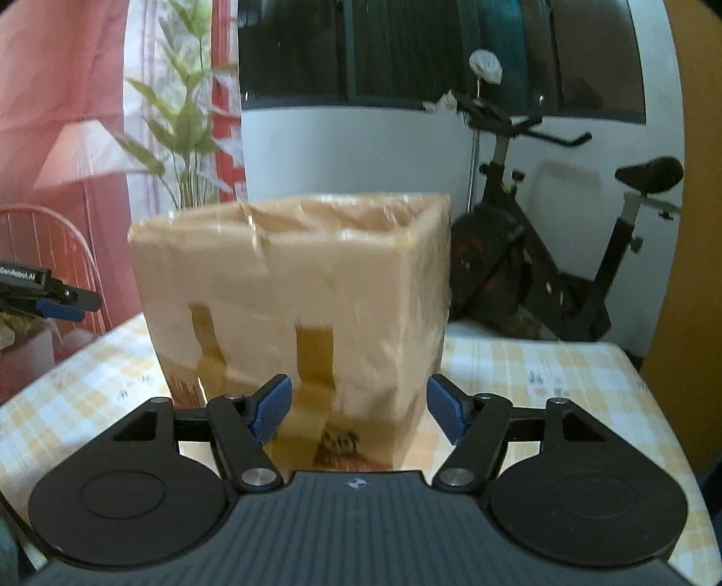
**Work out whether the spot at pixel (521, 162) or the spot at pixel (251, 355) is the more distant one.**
spot at pixel (521, 162)

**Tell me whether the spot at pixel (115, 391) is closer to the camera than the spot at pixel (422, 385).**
no

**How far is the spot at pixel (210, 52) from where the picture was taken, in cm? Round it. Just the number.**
65

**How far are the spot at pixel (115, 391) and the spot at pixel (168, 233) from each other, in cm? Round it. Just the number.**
30

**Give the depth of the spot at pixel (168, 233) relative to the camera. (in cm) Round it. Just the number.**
24

